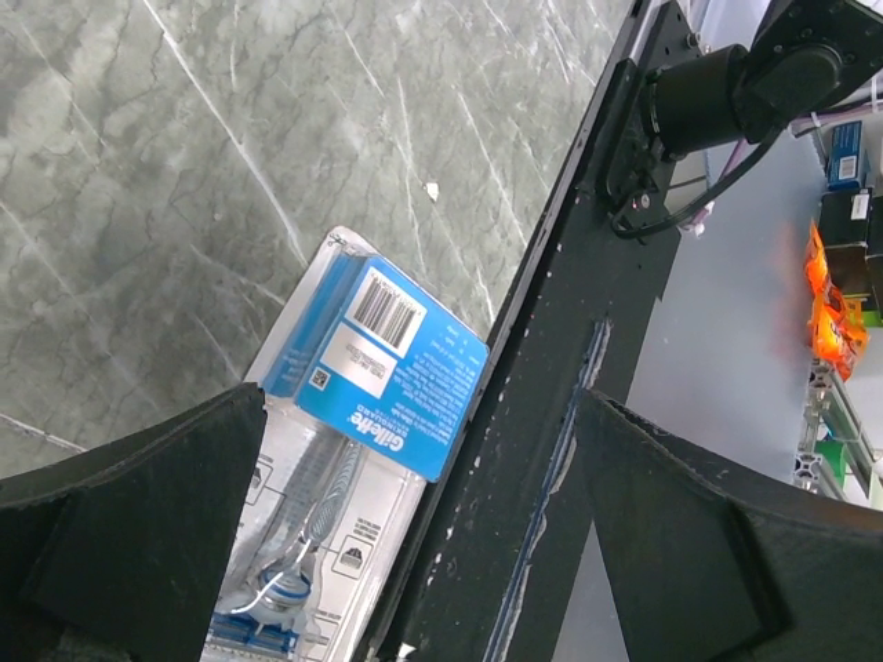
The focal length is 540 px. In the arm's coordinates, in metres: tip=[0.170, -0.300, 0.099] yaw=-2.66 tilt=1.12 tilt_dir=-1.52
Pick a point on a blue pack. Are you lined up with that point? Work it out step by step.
Blue pack: at (378, 362)
Spot straight below the gripper: (304, 390)
Offset right in the image: about 0.033 m
Offset up in the image: about 0.012 m
Image right, in the arm's axes = (cos(yaw), sin(yaw)) = (cos(-2.66), sin(-2.66)) = (-0.886, -0.463)
Image up, in the arm's axes = (-sin(yaw), cos(yaw)) = (0.463, -0.886)
Move = offset right * image right + offset up * image up = 0.033 * (-0.886, -0.463) + 0.012 * (0.463, -0.886) = (-0.024, -0.026) m
Goal = tip + move = (0.170, -0.300) + (-0.024, -0.026) = (0.146, -0.326) m
Length of the move = sqrt((-0.024)^2 + (-0.026)^2) = 0.035 m
Lined up (within 0.02 m)? 0.035 >= 0.02, so no
